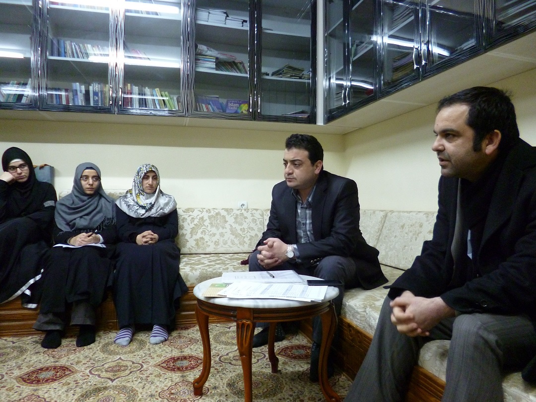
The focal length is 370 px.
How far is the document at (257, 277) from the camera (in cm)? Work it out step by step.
Opposite edges: (221, 277), (300, 276)
Physical size ≈ 33.5 cm
Apparent size = √((300 − 221)² + (277 − 276)²) = 79 px
Depth = focal length × physical size / apparent size = 370 × 33.5 / 79 = 156.9 cm
